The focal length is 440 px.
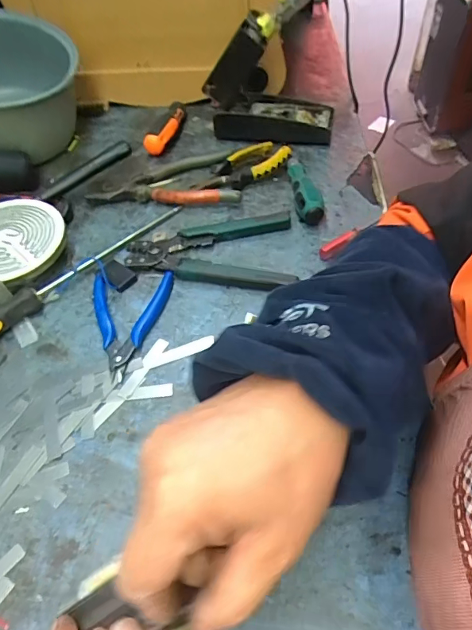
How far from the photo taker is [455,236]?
0.298 meters

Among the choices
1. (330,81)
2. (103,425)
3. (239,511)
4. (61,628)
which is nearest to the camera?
(239,511)

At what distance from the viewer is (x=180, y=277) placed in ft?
1.513

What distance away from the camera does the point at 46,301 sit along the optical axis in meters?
0.455

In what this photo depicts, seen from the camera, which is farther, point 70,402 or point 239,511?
point 70,402

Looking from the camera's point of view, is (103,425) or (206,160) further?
(206,160)

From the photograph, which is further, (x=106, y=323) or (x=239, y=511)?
(x=106, y=323)

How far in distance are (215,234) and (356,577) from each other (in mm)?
343

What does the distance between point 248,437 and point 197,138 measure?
553 mm

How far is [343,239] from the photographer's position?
0.469m

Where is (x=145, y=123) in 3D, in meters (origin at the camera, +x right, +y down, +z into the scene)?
(-0.139, -0.291, 0.677)

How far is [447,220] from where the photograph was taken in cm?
31.0

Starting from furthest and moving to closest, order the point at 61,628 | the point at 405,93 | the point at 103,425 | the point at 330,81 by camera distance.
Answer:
the point at 405,93 → the point at 330,81 → the point at 103,425 → the point at 61,628

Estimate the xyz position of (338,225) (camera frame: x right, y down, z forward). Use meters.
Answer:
(0.117, -0.102, 0.509)

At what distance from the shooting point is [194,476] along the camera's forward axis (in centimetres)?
18.0

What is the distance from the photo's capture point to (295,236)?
0.501m

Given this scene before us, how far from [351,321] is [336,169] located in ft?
1.303

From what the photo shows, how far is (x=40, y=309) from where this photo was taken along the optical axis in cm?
45.0

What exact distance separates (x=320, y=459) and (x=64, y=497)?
23.3cm

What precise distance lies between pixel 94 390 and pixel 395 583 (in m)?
0.273

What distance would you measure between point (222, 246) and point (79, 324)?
0.171 meters

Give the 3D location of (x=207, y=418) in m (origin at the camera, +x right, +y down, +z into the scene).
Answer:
(-0.013, 0.048, 0.205)

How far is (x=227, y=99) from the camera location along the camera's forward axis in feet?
2.061
